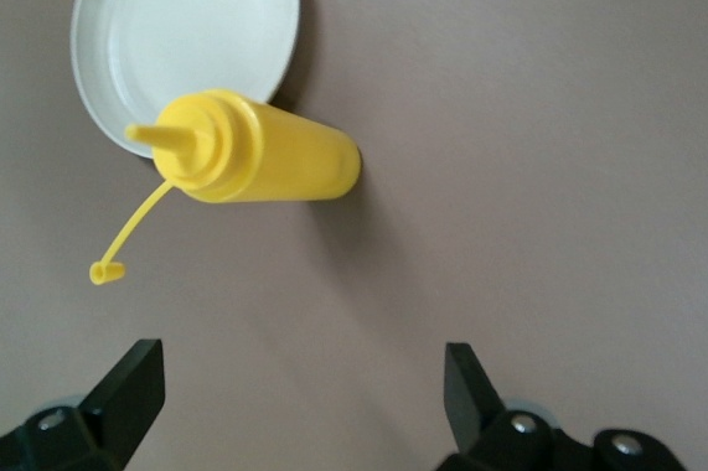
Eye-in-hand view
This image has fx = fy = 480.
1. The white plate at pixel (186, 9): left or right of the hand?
left
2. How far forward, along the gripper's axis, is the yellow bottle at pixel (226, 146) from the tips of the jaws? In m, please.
0.024
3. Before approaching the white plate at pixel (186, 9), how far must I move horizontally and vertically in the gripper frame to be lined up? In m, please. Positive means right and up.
(-0.105, 0.166)
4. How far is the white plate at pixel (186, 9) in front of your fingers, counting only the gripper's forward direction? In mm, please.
226
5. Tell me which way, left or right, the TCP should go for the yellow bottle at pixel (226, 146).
left
